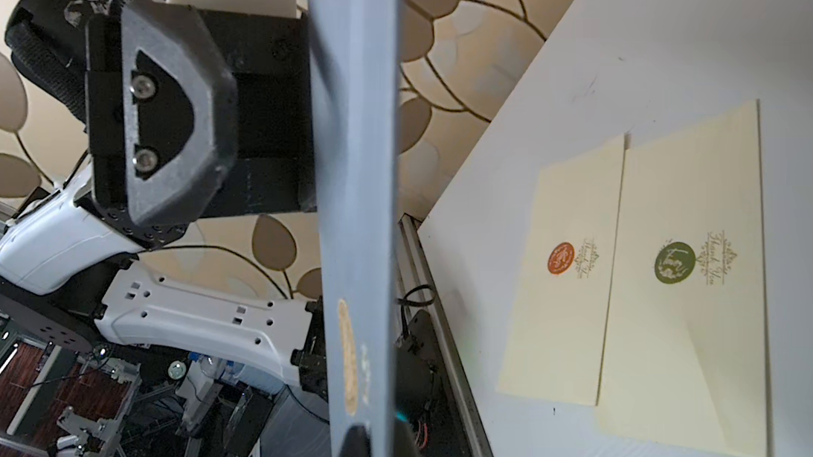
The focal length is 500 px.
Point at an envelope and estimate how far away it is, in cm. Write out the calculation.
Location: (686, 336)
Endpoints: (676, 133), (682, 445)
Size in the image = √((682 - 676)² + (445 - 133)²) = 312 px
Real size ≈ 21.4 cm
Depth = focal length × real size / size in the image = 500 × 21.4 / 312 = 34.3 cm
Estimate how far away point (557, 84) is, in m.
0.60
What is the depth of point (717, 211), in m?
0.34
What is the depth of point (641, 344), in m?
0.34
